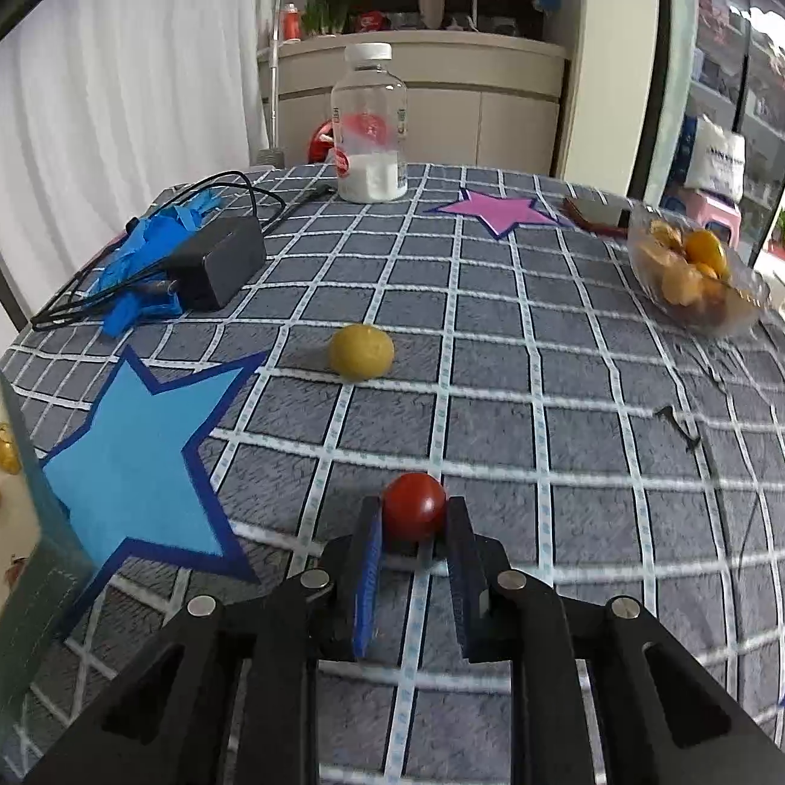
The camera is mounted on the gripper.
[request] After mirroring the image horizontally, which of the two has the smaller x coordinate, the small red fruit at <414, 505> or the black power adapter?
[reply] The small red fruit
[request] After exchanging the positions of the small red fruit at <414, 505> and the black power adapter, would the camera see the black power adapter as the nearer of the two?
[reply] Yes
[request] Of the black power adapter and the plastic bottle at <370, 121>, how many sit further left in the photo than the plastic bottle at <370, 121>: none or one?
[reply] One
[request] If this scene were split into depth-ordered layers for compositing, would the layer for the small red fruit at <414, 505> sit above the layer for the black power adapter?
[reply] Yes
[request] If the image is revealed gradually from the bottom up, which of the black power adapter or the plastic bottle at <370, 121> appears last?
[reply] The plastic bottle
